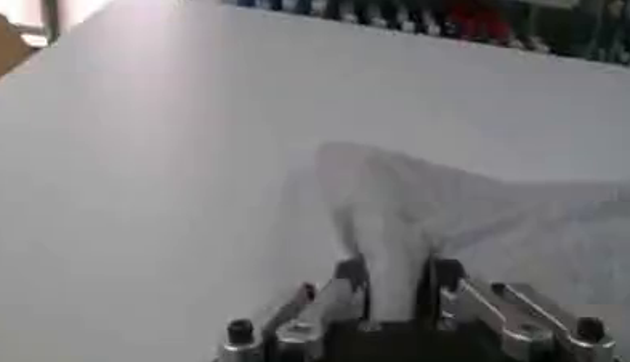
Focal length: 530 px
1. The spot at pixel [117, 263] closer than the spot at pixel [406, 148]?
Yes
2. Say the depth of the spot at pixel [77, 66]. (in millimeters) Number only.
363
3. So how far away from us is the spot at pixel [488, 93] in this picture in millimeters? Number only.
421
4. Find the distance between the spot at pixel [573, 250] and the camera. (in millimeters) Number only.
239
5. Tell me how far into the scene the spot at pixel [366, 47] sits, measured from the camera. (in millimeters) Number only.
471
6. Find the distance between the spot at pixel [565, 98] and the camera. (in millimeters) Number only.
438
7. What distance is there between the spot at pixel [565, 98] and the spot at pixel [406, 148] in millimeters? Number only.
200
